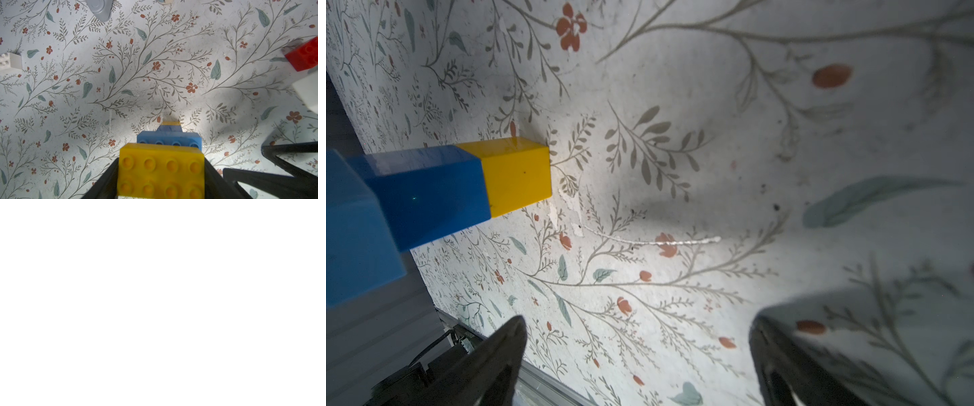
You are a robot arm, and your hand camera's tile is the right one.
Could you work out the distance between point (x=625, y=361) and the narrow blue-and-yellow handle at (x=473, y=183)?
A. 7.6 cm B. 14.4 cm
B

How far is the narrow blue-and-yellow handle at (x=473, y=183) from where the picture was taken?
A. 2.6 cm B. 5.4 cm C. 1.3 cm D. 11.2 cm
D

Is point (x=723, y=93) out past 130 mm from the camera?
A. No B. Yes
A

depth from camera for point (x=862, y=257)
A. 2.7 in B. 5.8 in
A

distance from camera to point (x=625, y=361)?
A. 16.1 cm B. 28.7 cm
A

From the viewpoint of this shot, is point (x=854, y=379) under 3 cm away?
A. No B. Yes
A

